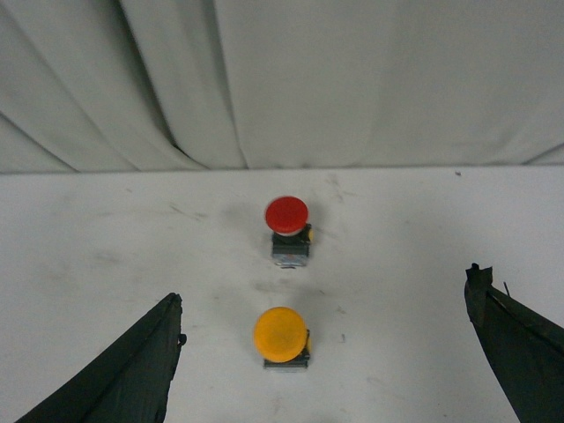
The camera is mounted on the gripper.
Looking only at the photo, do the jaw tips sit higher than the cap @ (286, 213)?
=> no
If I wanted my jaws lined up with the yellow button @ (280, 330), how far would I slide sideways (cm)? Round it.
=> left 1
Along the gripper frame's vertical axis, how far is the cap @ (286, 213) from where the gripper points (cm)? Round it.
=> down 8
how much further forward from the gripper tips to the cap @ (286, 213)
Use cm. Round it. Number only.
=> 19
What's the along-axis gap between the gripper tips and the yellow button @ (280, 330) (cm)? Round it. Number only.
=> 10
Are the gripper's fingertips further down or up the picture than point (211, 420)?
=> up
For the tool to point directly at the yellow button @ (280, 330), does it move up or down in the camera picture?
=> down
